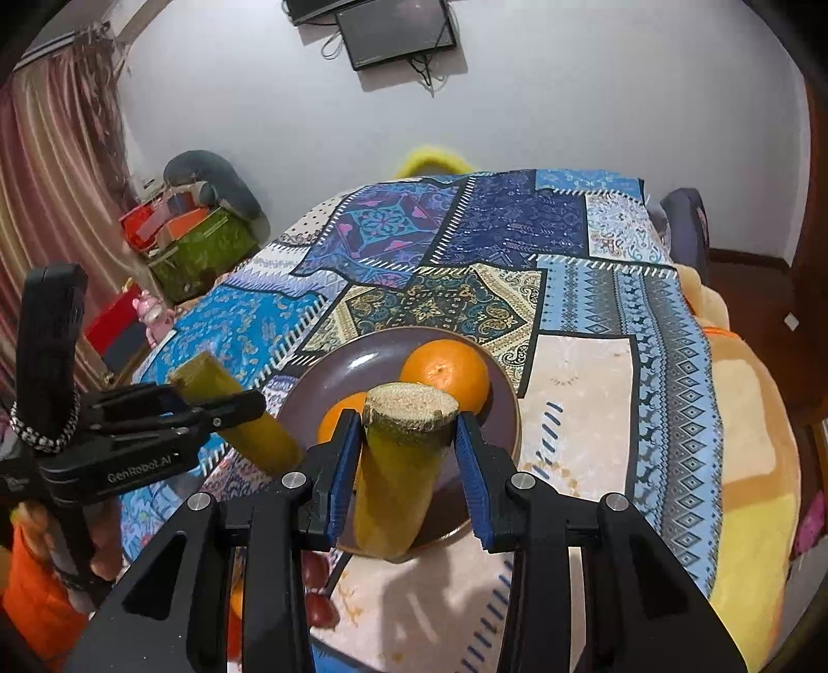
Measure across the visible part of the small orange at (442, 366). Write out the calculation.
Real span ≈ 5.9 cm
Edge pixels: (412, 351), (489, 390)
Apparent span = sqrt((489 - 412)^2 + (390 - 351)^2) = 86 px
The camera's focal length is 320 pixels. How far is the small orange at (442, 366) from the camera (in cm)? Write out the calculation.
Distance from the camera = focal length * real span / apparent span = 320 * 5.9 / 86 = 22.0 cm
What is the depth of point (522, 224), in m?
0.39
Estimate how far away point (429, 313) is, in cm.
33.9
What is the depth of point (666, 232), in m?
0.47
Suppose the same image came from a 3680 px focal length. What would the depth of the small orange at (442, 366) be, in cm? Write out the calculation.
Distance from the camera = focal length * real span / apparent span = 3680 * 5.9 / 86 = 252.5 cm
